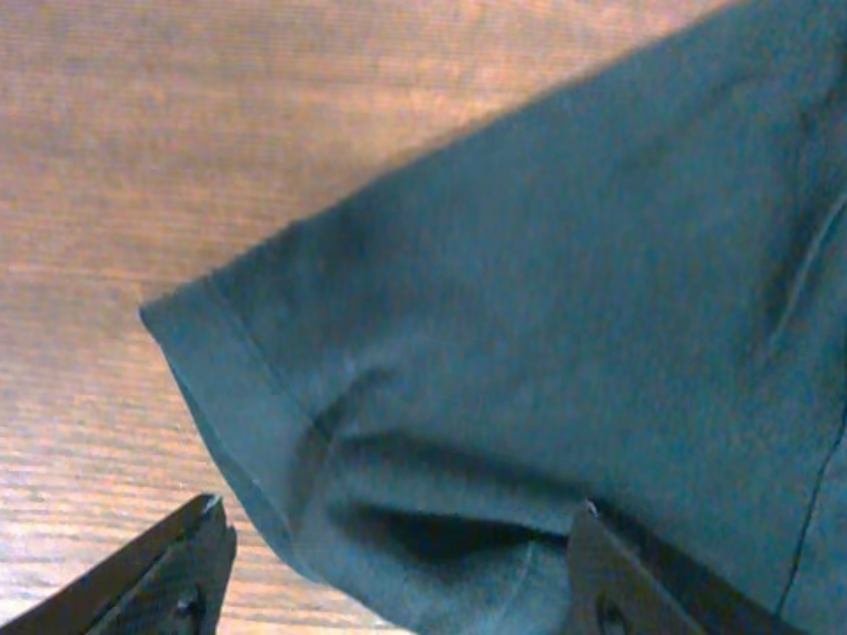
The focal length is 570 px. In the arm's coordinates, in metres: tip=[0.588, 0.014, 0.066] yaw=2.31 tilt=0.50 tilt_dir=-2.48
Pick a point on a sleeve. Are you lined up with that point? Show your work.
Sleeve: pixel (547, 318)
Where the gripper would land: (389, 458)
Offset right in the image ~ 0.045 m
Offset up in the image ~ 0.040 m
Image right, in the arm's axes = (cos(yaw), sin(yaw)) = (cos(2.31), sin(2.31)) = (-0.674, 0.739)
Image up, in the arm's axes = (-sin(yaw), cos(yaw)) = (-0.739, -0.674)
Move = offset right * image right + offset up * image up = 0.045 * (-0.674, 0.739) + 0.040 * (-0.739, -0.674) = (-0.060, 0.006) m
Target = tip + move = (0.588, 0.014) + (-0.060, 0.006) = (0.528, 0.020) m
Distance to move = sqrt((-0.060)**2 + 0.006**2) = 0.060 m
Lined up (within 0.02 m)? 0.060 >= 0.02, so no
